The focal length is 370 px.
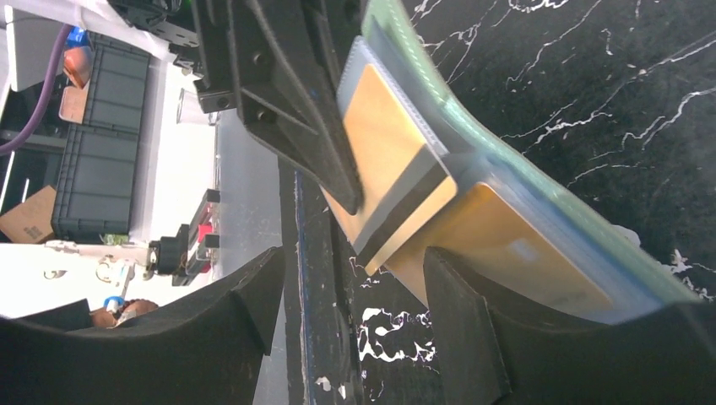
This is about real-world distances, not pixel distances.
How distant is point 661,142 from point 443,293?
10.4cm

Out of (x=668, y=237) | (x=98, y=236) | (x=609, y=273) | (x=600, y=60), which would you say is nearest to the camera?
(x=609, y=273)

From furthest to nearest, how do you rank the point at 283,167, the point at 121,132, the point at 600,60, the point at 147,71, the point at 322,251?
the point at 147,71 > the point at 121,132 > the point at 283,167 > the point at 322,251 > the point at 600,60

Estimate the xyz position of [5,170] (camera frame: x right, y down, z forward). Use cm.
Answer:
(-207.7, -20.8, 213.1)

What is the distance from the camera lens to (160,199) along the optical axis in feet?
7.154

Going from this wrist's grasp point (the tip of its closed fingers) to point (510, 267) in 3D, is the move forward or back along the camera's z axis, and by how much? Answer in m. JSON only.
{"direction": "back", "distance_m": 0.028}

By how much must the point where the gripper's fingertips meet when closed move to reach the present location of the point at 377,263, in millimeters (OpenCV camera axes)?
(10, 6, 8)

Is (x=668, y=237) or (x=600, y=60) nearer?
(x=668, y=237)

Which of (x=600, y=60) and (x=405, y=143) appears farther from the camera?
(x=600, y=60)

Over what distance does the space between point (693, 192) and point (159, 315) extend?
171 mm

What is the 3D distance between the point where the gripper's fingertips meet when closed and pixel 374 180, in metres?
0.031

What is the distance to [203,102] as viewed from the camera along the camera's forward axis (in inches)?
6.98

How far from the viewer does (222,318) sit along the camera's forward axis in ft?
0.265

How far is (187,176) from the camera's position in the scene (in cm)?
229.1

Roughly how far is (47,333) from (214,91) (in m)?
0.161

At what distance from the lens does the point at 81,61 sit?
7.475 feet

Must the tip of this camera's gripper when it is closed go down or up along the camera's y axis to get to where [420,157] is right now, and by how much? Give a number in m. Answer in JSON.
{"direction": "up", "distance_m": 0.034}

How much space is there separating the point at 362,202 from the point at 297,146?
0.046m

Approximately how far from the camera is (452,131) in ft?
0.364

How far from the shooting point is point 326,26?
0.477ft

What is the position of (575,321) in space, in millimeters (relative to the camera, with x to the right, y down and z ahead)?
(41, 22, 68)

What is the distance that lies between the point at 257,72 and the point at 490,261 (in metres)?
0.129

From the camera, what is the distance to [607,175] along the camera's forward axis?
0.152 m

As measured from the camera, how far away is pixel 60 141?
7.449 feet

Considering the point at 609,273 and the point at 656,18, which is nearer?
the point at 609,273

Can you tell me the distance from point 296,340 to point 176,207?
2.071 meters

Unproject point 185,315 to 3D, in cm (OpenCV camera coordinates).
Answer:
(-3.6, 2.3, 7.6)
